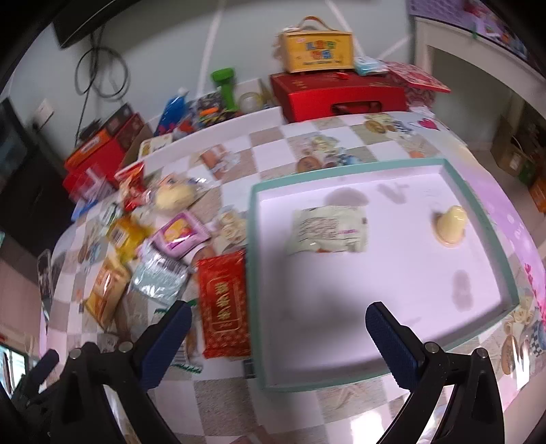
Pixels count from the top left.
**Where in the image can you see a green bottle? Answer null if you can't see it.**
(225, 85)

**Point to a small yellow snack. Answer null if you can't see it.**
(450, 225)

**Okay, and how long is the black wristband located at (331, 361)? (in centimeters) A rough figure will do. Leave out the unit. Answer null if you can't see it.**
null

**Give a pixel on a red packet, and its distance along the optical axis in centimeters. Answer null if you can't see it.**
(224, 304), 20 centimetres

